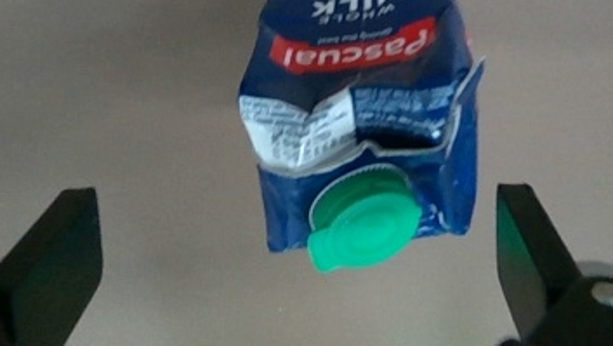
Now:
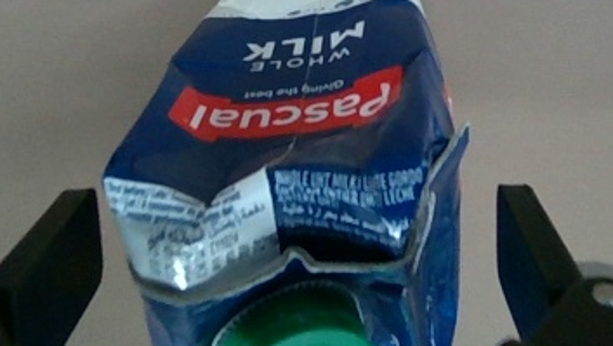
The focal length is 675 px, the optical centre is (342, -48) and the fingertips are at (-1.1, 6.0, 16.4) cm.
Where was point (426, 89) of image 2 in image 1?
[453, 33]
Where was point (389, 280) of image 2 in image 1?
[430, 160]
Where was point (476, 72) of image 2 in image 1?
[491, 19]
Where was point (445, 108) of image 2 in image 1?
[466, 47]
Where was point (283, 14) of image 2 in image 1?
out of view
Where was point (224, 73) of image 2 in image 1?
[301, 25]
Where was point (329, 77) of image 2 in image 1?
[380, 26]
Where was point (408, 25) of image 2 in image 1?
out of view
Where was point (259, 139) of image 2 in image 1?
[334, 72]
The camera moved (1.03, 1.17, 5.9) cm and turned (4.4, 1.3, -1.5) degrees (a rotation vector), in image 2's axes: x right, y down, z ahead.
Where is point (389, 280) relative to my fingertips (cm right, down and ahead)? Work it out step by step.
In image 1: (430, 160)
Lens distortion: small
With the camera's turn undone = (430, 160) rotated by (-4.4, -1.3, 1.5) degrees = (410, 220)
Disparity in y = 220 - 280 = -60 px
Pixels from centre = 220 - (-48) = 268 px
Depth = (focal length · move down - pixels from centre · move ahead) / disparity = (675 · 1.17 - 268 · 5.9) / (-60) = (789.75 - 1581.2) / (-60) = -791.45 / (-60) = 13.2 cm
Right of the camera = (x - centre x) · depth / focal length = (389 - 342) · 13.2 / 675 = 0.9 cm
Down from the camera = (y - centre y) · depth / focal length = (280 - (-48)) · 13.2 / 675 = 6.4 cm
From the fingertips = (right, down, depth) - fingertips = (0.9, 6.4, 13.2) - (-1.1, 6.0, 16.4) = (2.0, 0.4, -3.2) cm
Is that point where the fingertips would close? maybe
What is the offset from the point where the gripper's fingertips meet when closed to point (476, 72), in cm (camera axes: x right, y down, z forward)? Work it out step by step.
In image 1: (491, 19)
Lens distortion: small
With the camera's turn undone = (491, 19) rotated by (-4.4, -1.3, 1.5) degrees = (474, 75)
Disparity in y = 75 - 72 = 3 px, too small to triangulate
Depth by eye ≈ 33.2 cm
Right of the camera = (x - centre x) · depth / focal length = (476 - 342) · 33.2 / 675 = 6.6 cm
Down from the camera = (y - centre y) · depth / focal length = (72 - (-48)) · 33.2 / 675 = 5.9 cm
From the fingertips = (right, down, depth) - fingertips = (6.6, 5.9, 33.2) - (-1.1, 6.0, 16.4) = (7.7, -0.1, 16.8) cm
Is that point where the fingertips would close? no
